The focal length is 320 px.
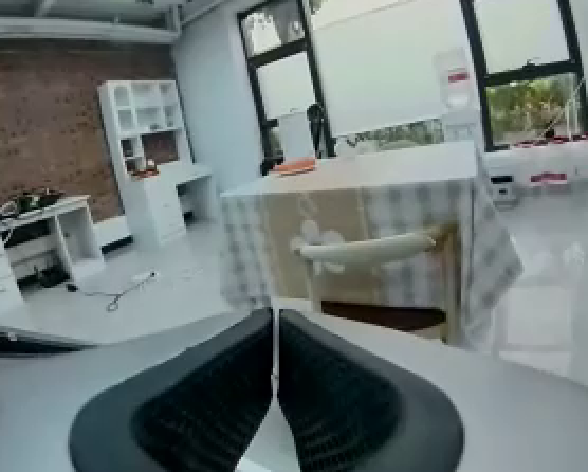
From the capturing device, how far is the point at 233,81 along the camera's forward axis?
3547 millimetres

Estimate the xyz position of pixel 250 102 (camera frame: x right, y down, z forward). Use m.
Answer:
(-0.546, -1.656, 3.698)

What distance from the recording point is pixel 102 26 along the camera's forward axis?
9.041 ft

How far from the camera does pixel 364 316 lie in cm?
90.7

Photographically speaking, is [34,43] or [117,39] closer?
[34,43]

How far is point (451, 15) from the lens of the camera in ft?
7.854

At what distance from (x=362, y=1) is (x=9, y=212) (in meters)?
3.988

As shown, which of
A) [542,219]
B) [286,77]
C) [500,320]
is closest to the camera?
[500,320]

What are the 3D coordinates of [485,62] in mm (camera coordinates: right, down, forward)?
(1820, -1520, 2403)

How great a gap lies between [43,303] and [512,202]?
3914mm

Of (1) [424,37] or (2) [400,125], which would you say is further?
(2) [400,125]

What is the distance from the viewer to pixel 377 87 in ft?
10.112

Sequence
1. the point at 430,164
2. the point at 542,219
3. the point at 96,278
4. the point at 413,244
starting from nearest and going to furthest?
the point at 413,244
the point at 430,164
the point at 542,219
the point at 96,278

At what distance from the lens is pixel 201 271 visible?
2.526 m

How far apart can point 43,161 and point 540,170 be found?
184.38 inches

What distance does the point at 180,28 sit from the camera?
142.35 inches

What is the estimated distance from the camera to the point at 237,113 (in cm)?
368.0

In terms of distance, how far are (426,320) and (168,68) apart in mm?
4557

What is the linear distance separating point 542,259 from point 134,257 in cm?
340.1

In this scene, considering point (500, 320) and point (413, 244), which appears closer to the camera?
point (413, 244)

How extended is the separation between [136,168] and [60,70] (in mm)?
1459

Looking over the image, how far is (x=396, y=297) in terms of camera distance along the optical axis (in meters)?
0.881

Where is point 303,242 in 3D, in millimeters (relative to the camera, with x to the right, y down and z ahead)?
(29, 20, 963)
